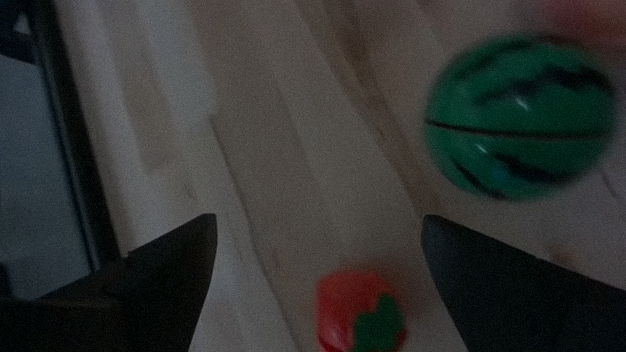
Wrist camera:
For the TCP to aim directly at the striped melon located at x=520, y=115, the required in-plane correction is 6.5 cm right and 3.4 cm up.
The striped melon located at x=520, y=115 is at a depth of 11.0 cm.
